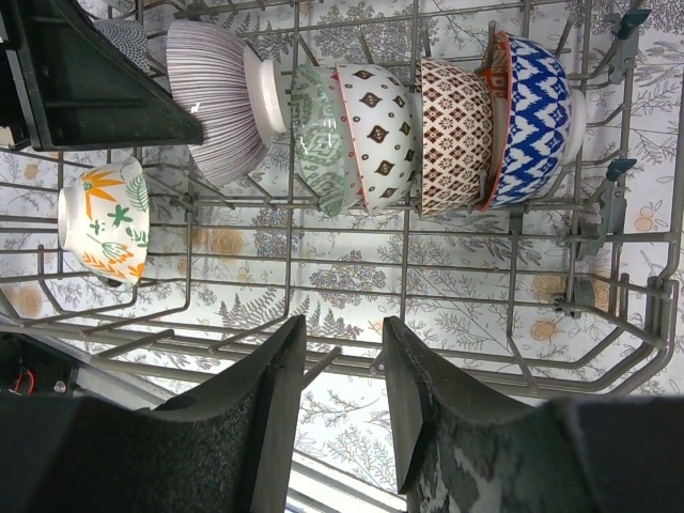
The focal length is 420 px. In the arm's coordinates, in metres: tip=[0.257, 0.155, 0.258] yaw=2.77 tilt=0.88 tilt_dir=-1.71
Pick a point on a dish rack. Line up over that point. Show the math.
Dish rack: at (400, 264)
Going straight down, the gripper lands at: (421, 273)
Offset right in the image ≈ -0.019 m
Offset up in the image ≈ 0.009 m
Image right, in the arm's axes = (cos(yaw), sin(yaw)) = (cos(2.77), sin(2.77)) = (-0.932, 0.363)
Image up, in the arm's axes = (-sin(yaw), cos(yaw)) = (-0.363, -0.932)
Move = offset right × image right + offset up × image up = -0.019 × (-0.932, 0.363) + 0.009 × (-0.363, -0.932) = (0.014, -0.015) m
New position = tip + move = (0.257, 0.155) + (0.014, -0.015) = (0.271, 0.140) m
Length of the move = √(0.014² + (-0.015)²) = 0.021 m
Lined up already (within 0.02 m)? 0.021 ≥ 0.02, so no
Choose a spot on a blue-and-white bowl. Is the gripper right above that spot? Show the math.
Blue-and-white bowl: at (526, 77)
Going straight down, the gripper lands at: (421, 273)
Offset right in the image ≈ 0.074 m
Offset up in the image ≈ 0.119 m
Image right, in the arm's axes = (cos(yaw), sin(yaw)) = (cos(2.77), sin(2.77)) = (-0.932, 0.363)
Image up, in the arm's axes = (-sin(yaw), cos(yaw)) = (-0.363, -0.932)
Move = offset right × image right + offset up × image up = 0.074 × (-0.932, 0.363) + 0.119 × (-0.363, -0.932) = (-0.112, -0.084) m
New position = tip + move = (0.257, 0.155) + (-0.112, -0.084) = (0.145, 0.071) m
Length of the move = √((-0.112)² + (-0.084)²) = 0.140 m
Lined up (within 0.02 m)? 0.140 ≥ 0.02, so no
